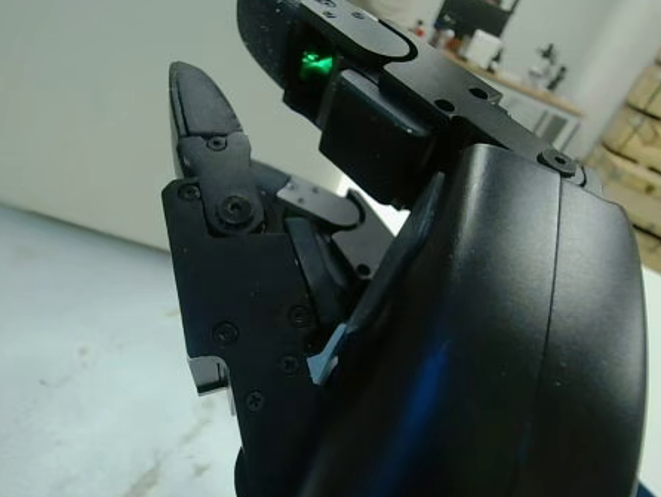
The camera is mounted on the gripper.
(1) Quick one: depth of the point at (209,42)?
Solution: Approximately 0.205 meters
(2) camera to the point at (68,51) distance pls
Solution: Approximately 0.206 meters
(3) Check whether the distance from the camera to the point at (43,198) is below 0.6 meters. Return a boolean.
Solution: True
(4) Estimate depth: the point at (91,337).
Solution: Approximately 0.207 meters
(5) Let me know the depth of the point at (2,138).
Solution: Approximately 0.230 meters
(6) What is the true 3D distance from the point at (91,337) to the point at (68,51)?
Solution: Approximately 0.134 meters
